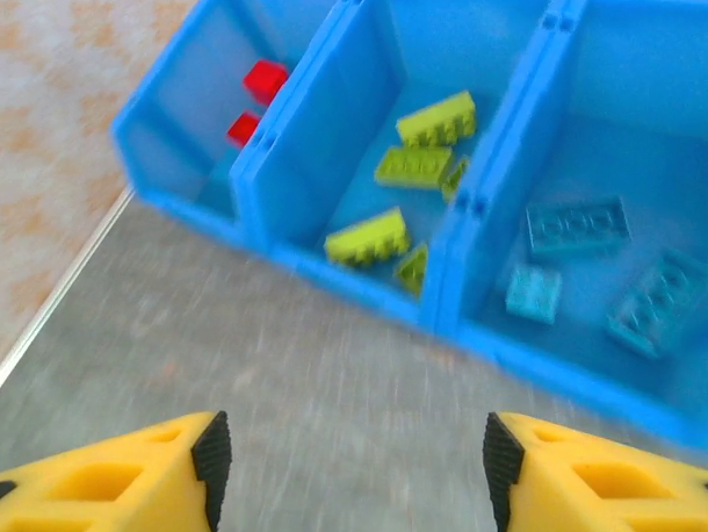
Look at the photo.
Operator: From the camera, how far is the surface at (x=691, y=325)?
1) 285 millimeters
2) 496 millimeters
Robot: 1
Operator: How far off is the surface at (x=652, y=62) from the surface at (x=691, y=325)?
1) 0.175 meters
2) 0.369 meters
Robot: 1
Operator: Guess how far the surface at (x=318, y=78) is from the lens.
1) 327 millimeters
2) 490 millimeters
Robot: 1
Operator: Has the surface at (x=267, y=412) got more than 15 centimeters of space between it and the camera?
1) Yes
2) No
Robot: 1
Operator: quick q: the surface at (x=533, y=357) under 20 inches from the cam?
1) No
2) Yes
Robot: 2
